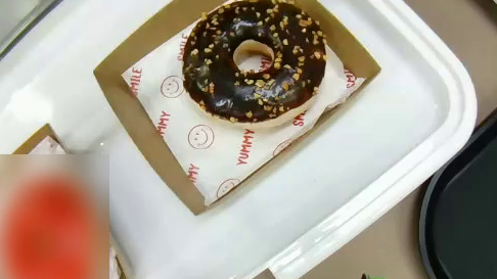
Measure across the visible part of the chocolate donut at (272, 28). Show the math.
Actual size: about 8.7 cm
Opposite edges: (184, 53), (324, 70)
Size in pixels = sqrt((324 - 184)^2 + (70 - 53)^2) = 141 px
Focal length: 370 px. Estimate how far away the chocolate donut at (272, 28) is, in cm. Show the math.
Depth = focal length * actual size / size in pixels = 370 * 8.7 / 141 = 22.8 cm
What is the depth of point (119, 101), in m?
0.243
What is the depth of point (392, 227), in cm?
22.0
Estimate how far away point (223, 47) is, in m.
0.219
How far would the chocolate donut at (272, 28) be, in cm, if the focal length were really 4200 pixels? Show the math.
Depth = focal length * actual size / size in pixels = 4200 * 8.7 / 141 = 259.1 cm
